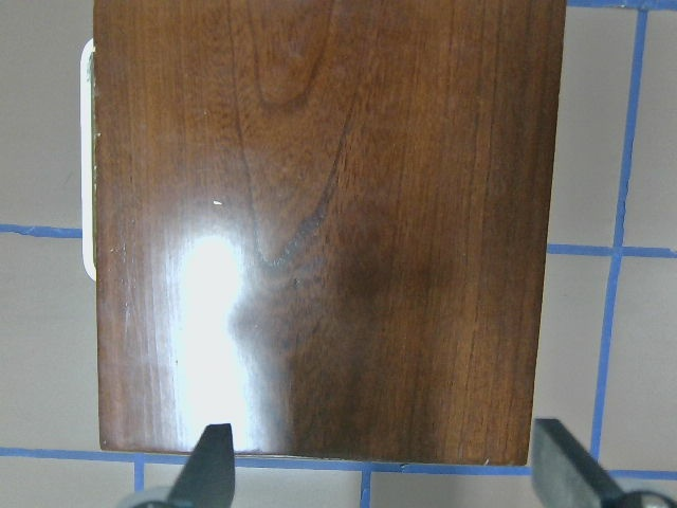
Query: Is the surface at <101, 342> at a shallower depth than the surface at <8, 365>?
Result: yes
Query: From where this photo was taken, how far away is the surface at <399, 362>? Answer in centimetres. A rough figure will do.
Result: 29 cm
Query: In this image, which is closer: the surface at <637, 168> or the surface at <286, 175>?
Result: the surface at <286, 175>
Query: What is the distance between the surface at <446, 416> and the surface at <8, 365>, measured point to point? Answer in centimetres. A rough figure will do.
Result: 46 cm
